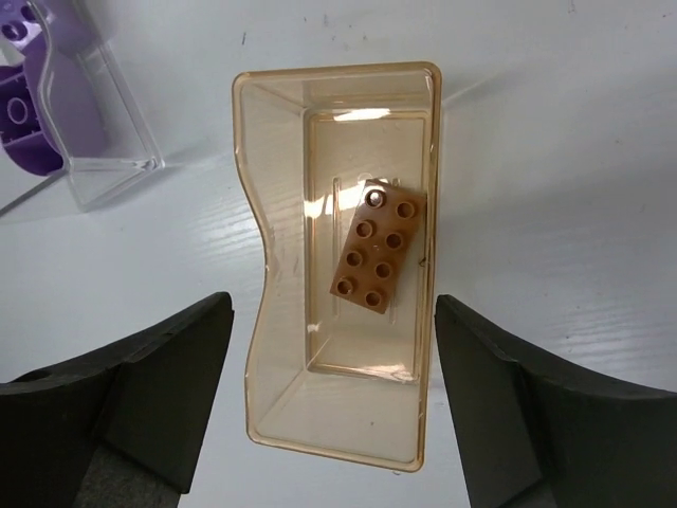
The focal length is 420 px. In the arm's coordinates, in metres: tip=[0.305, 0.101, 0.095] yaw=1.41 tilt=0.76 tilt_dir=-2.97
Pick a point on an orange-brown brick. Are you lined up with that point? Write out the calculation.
Orange-brown brick: at (378, 247)
Spot straight below the gripper: (375, 269)
Gap right in the picture ≈ 0.001 m
Gap up in the picture ≈ 0.011 m
Picture right, in the arm's axes = (cos(yaw), sin(yaw)) = (cos(1.41), sin(1.41)) = (0.160, 0.987)
Picture up, in the arm's axes = (-sin(yaw), cos(yaw)) = (-0.987, 0.160)
Move = gap right * picture right + gap up * picture up = 0.001 * (0.160, 0.987) + 0.011 * (-0.987, 0.160) = (-0.011, 0.003) m
Goal = tip + move = (0.305, 0.101) + (-0.011, 0.003) = (0.294, 0.104) m
Distance to move = sqrt((-0.011)^2 + 0.003^2) = 0.011 m
Lined up (within 0.02 m)? 0.011 < 0.02, so yes
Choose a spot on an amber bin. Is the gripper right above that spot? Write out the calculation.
Amber bin: at (277, 318)
Spot straight below the gripper: (375, 269)
Gap right in the picture ≈ -0.062 m
Gap up in the picture ≈ -0.036 m
Picture right, in the arm's axes = (cos(yaw), sin(yaw)) = (cos(1.41), sin(1.41)) = (0.160, 0.987)
Picture up, in the arm's axes = (-sin(yaw), cos(yaw)) = (-0.987, 0.160)
Move = gap right * picture right + gap up * picture up = -0.062 * (0.160, 0.987) + (-0.036) * (-0.987, 0.160) = (0.026, -0.067) m
Goal = tip + move = (0.305, 0.101) + (0.026, -0.067) = (0.331, 0.034) m
Distance to move = sqrt(0.026^2 + (-0.067)^2) = 0.072 m
Lined up (within 0.02 m)? 0.072 >= 0.02, so no
